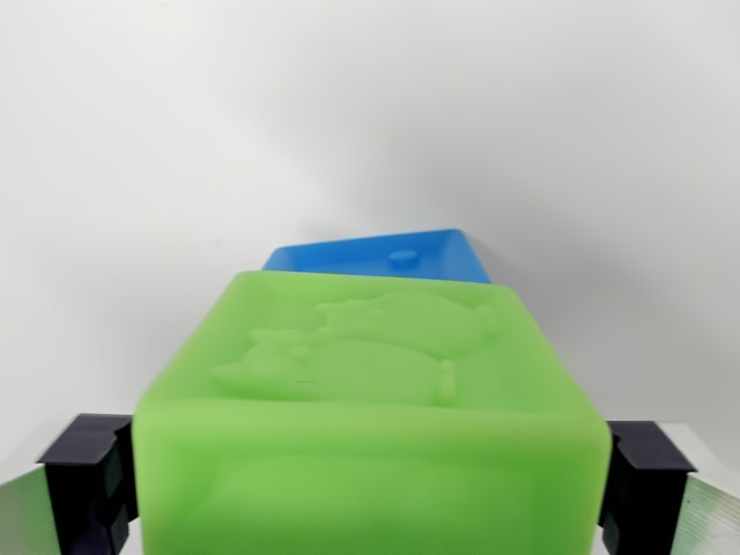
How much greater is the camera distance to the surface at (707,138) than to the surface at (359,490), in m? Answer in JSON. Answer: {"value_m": 0.087}
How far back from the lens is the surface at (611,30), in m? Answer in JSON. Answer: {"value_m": 0.152}
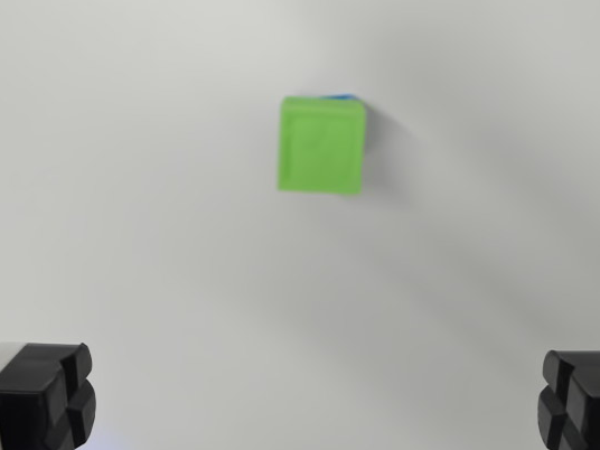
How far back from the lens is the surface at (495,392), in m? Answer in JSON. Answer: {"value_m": 0.524}
